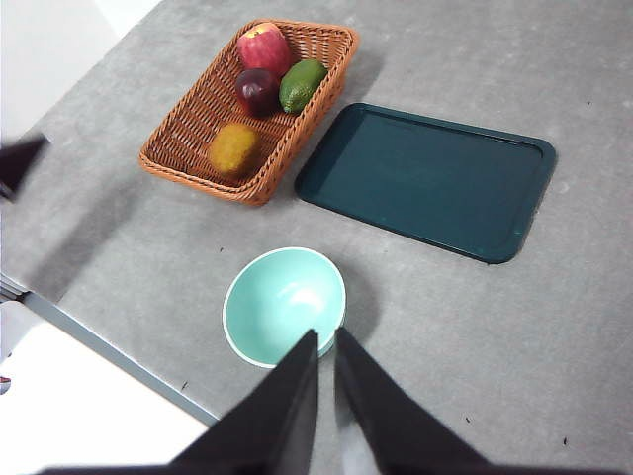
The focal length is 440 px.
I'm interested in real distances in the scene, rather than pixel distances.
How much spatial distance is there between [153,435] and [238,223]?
9.74 inches

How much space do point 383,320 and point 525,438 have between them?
154 millimetres

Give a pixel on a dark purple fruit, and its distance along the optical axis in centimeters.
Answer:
(257, 91), 57.5 centimeters

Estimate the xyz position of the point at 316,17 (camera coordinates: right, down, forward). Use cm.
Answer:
(-1.4, -35.8, 73.3)

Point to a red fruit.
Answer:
(264,47)

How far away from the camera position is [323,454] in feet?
1.285

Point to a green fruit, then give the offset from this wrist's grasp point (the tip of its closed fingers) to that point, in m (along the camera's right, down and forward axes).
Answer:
(302, 85), offset (-0.029, -0.220, 0.440)

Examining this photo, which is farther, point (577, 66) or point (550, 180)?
point (577, 66)

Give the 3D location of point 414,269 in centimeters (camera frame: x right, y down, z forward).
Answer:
(9.4, 3.5, 46.1)

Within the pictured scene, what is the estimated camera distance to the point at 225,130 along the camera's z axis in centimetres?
55.4

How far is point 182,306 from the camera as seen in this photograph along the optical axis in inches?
19.99

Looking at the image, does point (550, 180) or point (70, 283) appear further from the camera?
point (70, 283)

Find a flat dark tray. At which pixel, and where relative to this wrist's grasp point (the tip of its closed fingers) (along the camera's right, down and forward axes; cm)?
(426, 178), offset (11.6, -9.6, 38.9)

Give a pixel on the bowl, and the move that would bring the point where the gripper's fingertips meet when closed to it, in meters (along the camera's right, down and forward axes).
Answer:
(286, 305), offset (-0.041, 0.043, 0.346)

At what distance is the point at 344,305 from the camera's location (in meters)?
0.418

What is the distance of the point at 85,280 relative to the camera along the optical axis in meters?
0.561

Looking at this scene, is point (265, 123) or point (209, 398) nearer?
point (209, 398)

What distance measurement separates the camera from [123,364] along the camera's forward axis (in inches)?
19.30

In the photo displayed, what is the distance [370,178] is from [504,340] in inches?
9.22

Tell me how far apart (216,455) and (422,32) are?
2.256ft

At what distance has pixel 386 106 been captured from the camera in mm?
591

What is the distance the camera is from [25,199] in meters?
0.674

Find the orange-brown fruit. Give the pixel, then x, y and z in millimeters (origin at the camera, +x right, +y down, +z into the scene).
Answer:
(234, 147), at (-109, -107, 541)
